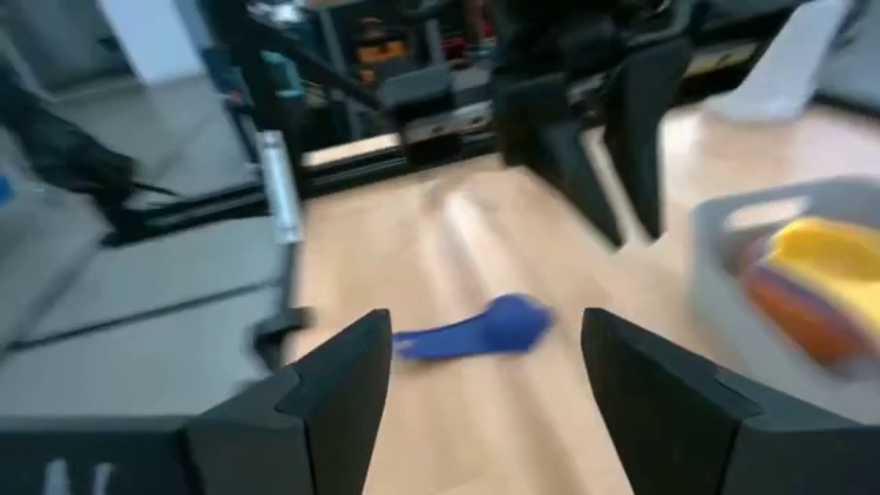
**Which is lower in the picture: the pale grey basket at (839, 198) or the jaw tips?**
The jaw tips.

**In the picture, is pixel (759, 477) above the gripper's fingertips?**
No.

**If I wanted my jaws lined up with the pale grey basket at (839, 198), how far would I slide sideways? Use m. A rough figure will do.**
Right: 0.29 meters.

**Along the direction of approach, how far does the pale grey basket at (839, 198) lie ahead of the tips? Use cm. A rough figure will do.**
~23 centimeters.

